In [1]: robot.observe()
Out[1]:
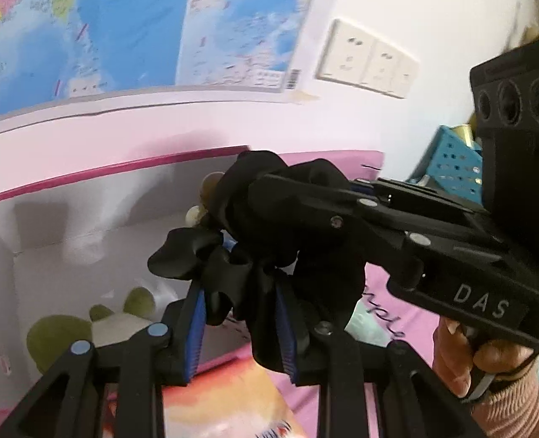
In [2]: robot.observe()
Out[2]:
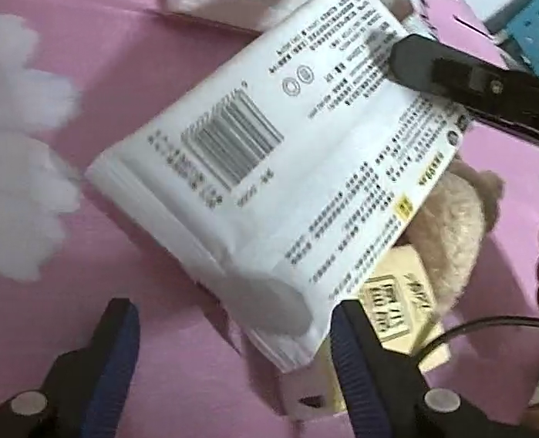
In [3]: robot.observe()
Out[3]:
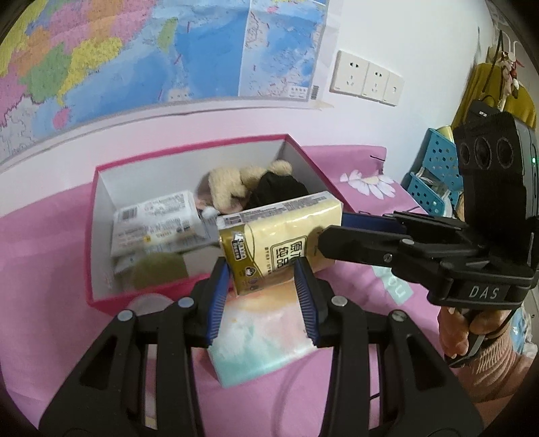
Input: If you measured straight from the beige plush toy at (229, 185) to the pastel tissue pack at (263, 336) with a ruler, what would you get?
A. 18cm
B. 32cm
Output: A
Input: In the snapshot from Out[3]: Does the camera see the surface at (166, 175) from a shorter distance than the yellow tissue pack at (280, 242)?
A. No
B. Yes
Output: A
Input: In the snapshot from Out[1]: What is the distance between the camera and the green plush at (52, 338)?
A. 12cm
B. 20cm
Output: A
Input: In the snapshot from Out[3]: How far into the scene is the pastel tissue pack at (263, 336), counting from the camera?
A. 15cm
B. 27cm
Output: A
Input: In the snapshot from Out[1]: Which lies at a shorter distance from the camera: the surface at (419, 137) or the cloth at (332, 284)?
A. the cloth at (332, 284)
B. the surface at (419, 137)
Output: A
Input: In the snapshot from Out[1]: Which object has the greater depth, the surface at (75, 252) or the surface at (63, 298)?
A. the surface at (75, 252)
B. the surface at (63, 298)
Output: A
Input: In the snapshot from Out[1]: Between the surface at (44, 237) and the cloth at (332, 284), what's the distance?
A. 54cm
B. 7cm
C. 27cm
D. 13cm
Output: C
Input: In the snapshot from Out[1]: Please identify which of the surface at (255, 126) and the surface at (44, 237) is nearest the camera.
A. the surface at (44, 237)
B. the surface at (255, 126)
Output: A
